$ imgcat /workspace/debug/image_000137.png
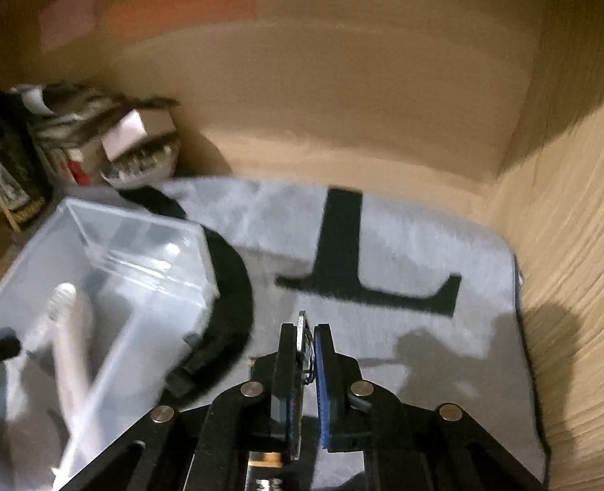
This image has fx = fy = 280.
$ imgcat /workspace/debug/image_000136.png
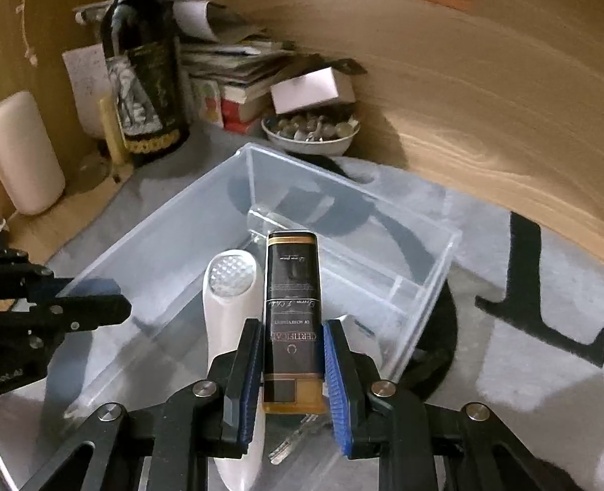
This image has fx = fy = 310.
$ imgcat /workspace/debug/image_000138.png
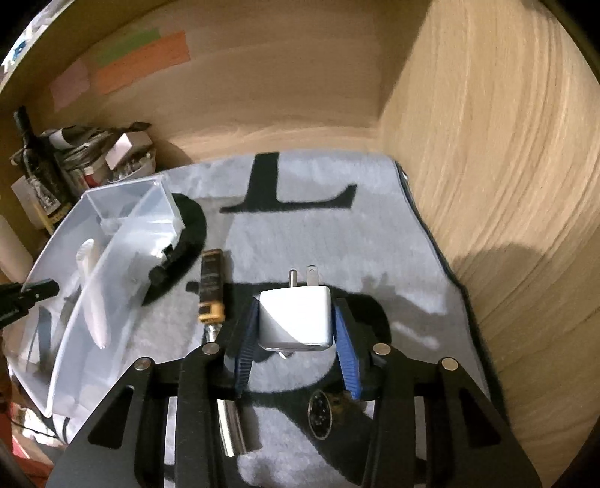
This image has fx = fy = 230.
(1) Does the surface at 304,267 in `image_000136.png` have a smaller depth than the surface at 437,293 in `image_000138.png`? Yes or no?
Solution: Yes
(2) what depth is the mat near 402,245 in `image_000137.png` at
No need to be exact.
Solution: About 28 cm
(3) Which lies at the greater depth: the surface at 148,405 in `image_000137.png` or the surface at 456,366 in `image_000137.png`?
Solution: The surface at 456,366 in `image_000137.png`
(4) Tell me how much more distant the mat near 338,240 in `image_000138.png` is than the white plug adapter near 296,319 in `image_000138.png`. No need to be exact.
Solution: About 13 cm
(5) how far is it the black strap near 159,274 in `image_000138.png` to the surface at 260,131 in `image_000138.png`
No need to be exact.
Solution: About 30 cm
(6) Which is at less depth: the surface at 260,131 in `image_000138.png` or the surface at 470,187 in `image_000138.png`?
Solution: The surface at 470,187 in `image_000138.png`
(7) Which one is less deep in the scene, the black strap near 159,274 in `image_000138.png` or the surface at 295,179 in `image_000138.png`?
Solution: The black strap near 159,274 in `image_000138.png`
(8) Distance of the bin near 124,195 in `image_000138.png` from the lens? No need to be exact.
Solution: About 23 cm
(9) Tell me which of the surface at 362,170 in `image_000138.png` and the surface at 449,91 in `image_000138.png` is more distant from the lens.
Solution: The surface at 362,170 in `image_000138.png`
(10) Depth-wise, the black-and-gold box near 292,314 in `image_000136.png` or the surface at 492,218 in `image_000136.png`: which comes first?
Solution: The black-and-gold box near 292,314 in `image_000136.png`
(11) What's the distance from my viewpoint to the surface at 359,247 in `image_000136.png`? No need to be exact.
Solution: About 22 cm
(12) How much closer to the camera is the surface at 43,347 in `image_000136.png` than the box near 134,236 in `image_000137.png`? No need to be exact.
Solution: 11 cm
